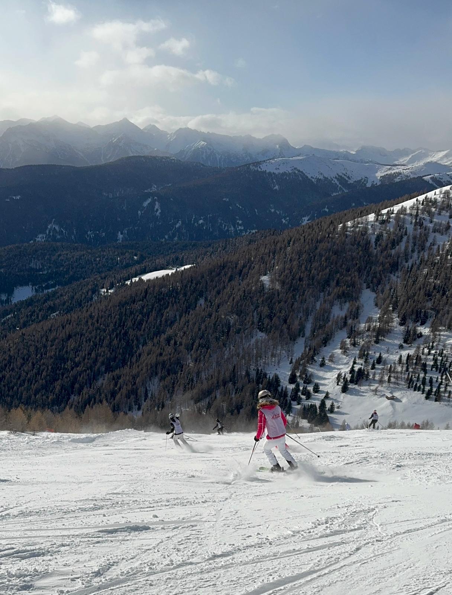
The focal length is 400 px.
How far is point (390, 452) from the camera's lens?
43.5 feet

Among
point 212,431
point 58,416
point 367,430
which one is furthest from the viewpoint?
point 58,416

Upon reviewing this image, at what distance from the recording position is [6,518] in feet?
24.2

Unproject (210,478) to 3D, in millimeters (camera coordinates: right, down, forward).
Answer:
(-432, 4934, 10906)

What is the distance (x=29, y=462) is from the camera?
14297mm

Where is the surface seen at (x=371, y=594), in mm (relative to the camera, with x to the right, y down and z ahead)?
(1835, 3739, 5031)

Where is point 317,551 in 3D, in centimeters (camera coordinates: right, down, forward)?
(140, 391, 614)

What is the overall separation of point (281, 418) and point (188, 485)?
11.7 ft

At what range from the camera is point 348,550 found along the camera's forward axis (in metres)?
6.17

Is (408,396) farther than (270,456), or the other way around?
(408,396)

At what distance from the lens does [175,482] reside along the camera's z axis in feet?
33.9

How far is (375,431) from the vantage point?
66.7 ft

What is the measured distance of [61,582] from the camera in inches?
198

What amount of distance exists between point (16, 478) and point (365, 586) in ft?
31.7

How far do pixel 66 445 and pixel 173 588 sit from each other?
1567 centimetres

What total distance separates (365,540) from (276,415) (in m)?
5.59

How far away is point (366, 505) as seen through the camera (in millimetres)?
8094

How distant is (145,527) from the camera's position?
6.98m

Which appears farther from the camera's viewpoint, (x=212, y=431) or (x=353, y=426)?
(x=353, y=426)

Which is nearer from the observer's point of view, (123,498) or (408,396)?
(123,498)

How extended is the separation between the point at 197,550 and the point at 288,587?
1.56m

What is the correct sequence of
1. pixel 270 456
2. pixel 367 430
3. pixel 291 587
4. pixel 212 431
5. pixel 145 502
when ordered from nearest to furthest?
pixel 291 587 < pixel 145 502 < pixel 270 456 < pixel 367 430 < pixel 212 431

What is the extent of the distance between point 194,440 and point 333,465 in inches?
363
